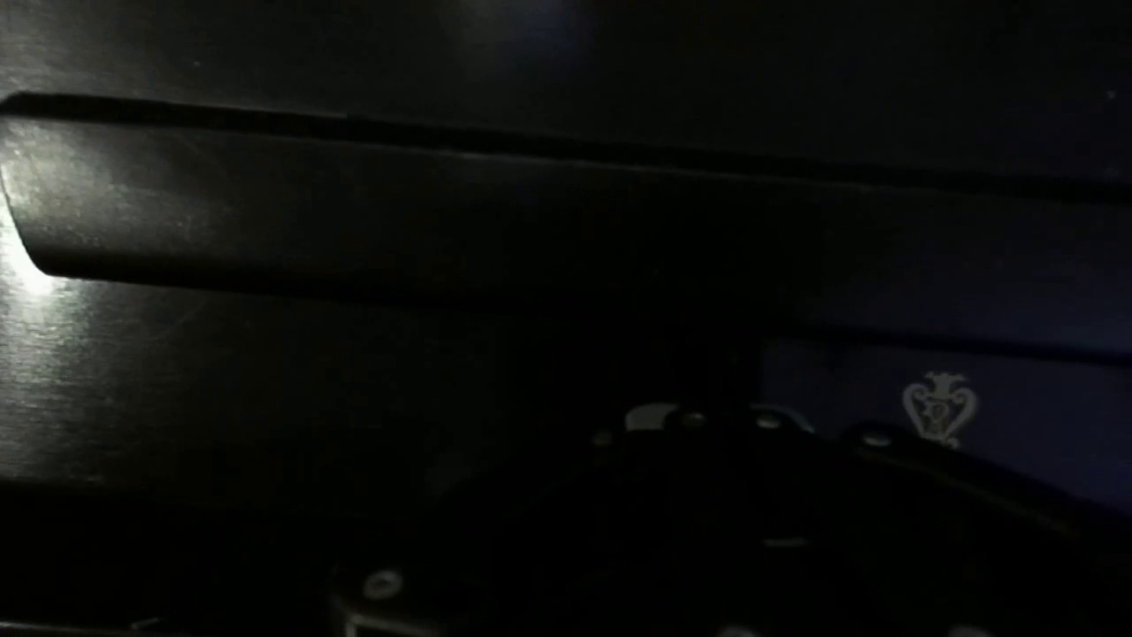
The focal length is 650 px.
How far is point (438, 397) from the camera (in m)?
0.180
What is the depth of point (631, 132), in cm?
16.3
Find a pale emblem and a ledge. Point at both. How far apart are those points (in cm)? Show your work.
Pale emblem: pixel (939, 407), depth ~ 17.7 cm
Ledge: pixel (353, 212), depth ~ 16.8 cm
Difference in the image plane ~ 16.5 cm
Depth difference = 17.7 - 16.8 = 0.9 cm
Distance = sqrt(difference in the image plane**2 + depth difference**2) = sqrt(16.5**2 + 0.9**2) = 16.5 cm
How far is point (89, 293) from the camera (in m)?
0.177
